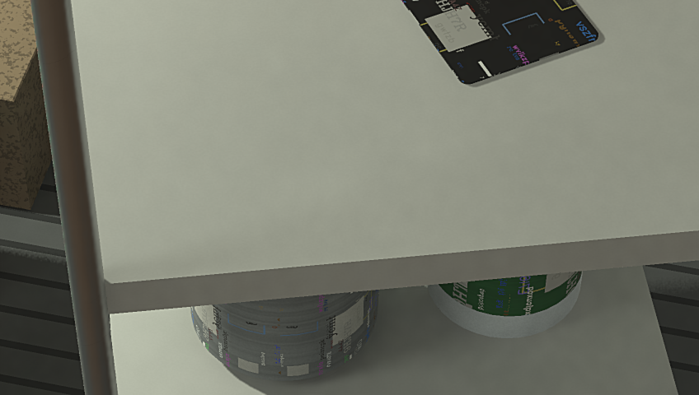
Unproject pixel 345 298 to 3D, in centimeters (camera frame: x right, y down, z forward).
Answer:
(-0.1, 4.0, 85.0)

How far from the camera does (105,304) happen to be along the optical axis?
67.1 cm

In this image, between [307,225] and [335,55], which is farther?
[335,55]

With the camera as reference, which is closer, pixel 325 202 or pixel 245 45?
pixel 325 202

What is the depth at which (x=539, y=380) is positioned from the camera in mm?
885

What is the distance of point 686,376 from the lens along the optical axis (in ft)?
3.765

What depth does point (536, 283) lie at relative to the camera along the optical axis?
87.4 cm

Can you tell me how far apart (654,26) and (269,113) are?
0.458 ft

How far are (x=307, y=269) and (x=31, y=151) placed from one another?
55.1 centimetres

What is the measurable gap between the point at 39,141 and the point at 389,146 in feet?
1.763

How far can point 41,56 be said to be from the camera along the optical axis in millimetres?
585

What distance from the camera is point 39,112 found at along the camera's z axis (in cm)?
120.0

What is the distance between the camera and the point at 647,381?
886 millimetres

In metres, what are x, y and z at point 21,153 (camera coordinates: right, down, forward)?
(-0.181, -0.024, 1.181)

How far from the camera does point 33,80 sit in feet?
3.865

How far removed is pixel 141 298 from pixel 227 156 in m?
0.059

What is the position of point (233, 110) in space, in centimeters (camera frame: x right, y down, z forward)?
(-3.9, -2.9, 71.7)

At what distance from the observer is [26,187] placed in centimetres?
120.2

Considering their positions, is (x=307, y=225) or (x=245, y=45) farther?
(x=245, y=45)

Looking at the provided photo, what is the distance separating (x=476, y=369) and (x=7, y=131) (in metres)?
0.384

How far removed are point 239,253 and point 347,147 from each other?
5.7 centimetres
